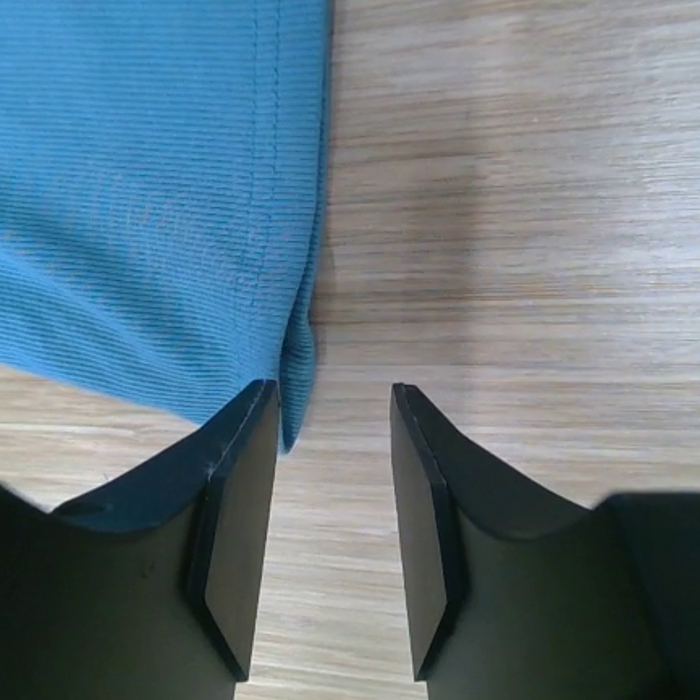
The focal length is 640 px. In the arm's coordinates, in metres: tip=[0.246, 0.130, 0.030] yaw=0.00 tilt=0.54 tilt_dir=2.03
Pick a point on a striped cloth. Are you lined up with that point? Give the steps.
Striped cloth: pixel (75, 122)
Going straight down, the gripper lands at: (351, 358)
Offset right in the image ≈ -0.071 m
Offset up in the image ≈ 0.059 m
Image right, in the arm's axes = (cos(yaw), sin(yaw)) = (cos(0.00), sin(0.00)) = (1.000, 0.000)
Image up, in the arm's axes = (-sin(yaw), cos(yaw)) = (0.000, 1.000)
Move = offset right · image right + offset up · image up = -0.071 · (1.000, 0.000) + 0.059 · (0.000, 1.000) = (-0.071, 0.059) m
Goal = tip + move = (0.246, 0.130) + (-0.071, 0.059) = (0.175, 0.189) m
Distance to move = √((-0.071)² + 0.059²) = 0.092 m
Lined up (within 0.02 m)? 0.092 ≥ 0.02, so no
